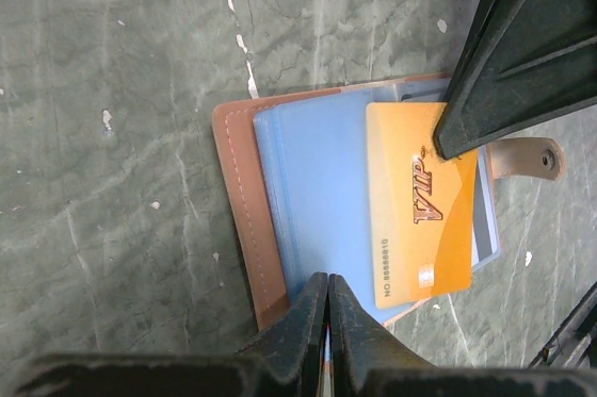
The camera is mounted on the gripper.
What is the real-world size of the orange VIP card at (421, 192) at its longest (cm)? 8.5
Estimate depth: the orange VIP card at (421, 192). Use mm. 179
